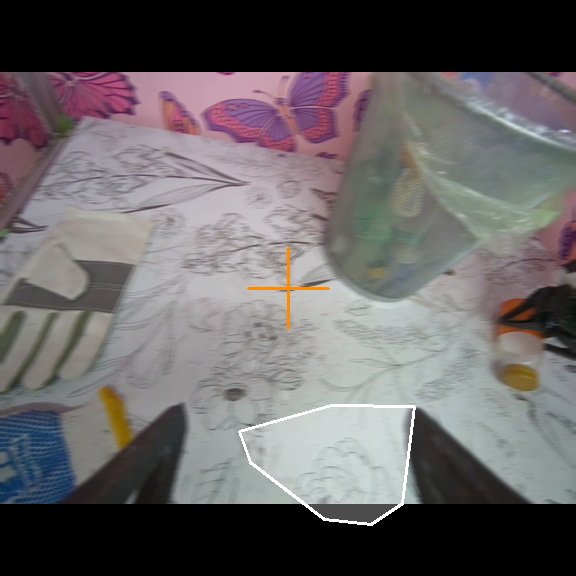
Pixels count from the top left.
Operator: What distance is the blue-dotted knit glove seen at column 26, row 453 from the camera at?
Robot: About 9.5 inches from the camera.
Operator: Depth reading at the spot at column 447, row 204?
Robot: Roughly 9.4 inches from the viewpoint.
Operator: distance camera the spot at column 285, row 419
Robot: 12.1 inches, roughly.
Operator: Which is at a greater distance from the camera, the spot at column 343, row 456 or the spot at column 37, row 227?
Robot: I'd go with the spot at column 37, row 227.
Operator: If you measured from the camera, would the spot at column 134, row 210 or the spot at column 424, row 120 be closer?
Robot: The spot at column 424, row 120, I think.
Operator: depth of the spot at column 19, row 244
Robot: Its depth is about 13.9 inches.
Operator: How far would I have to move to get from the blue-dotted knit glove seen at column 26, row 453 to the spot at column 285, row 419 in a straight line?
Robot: It comes to 10.0 inches.
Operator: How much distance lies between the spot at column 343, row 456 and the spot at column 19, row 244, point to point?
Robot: About 20.3 inches, straight-line.
